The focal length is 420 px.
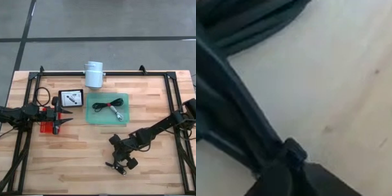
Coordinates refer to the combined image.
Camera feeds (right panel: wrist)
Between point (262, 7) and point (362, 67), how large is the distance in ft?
0.109

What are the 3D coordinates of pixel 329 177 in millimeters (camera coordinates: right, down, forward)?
(8, 18, 95)

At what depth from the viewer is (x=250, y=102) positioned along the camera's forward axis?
0.101 metres

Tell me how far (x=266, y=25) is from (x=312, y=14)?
16mm

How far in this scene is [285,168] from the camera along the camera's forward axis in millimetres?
100

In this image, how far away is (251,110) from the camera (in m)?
0.101

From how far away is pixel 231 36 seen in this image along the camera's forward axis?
0.363ft

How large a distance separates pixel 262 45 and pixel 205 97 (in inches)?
1.08

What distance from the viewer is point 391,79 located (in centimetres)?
12.2

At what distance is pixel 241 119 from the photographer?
0.335ft

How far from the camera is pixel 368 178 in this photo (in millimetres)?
114

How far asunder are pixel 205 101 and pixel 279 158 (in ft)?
0.076

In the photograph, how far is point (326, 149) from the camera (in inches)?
4.52

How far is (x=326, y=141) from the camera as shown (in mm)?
115

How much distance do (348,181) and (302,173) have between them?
0.068ft

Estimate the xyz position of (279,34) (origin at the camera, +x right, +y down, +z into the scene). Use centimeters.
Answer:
(-0.5, -1.8, 12.1)

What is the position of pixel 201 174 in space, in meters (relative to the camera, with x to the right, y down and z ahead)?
(-0.025, 0.020, 0.109)
